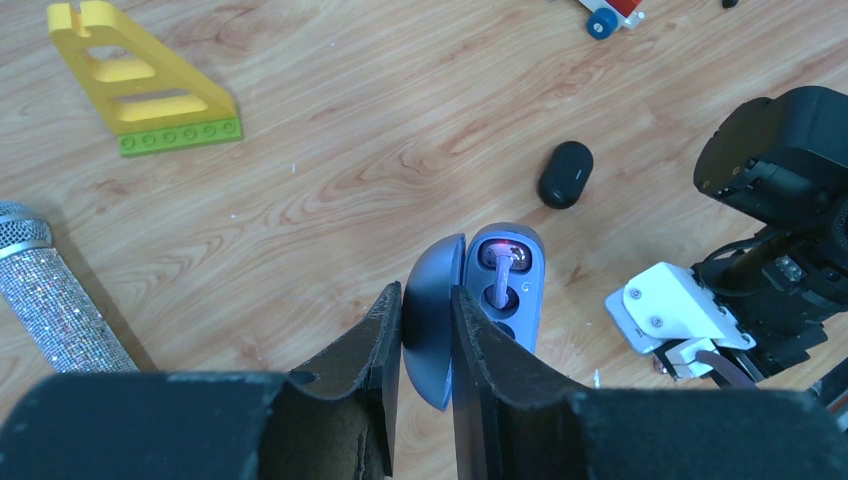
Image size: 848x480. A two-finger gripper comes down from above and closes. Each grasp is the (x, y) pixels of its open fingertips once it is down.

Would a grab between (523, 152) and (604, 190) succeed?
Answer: Yes

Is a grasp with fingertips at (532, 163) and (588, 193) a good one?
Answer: Yes

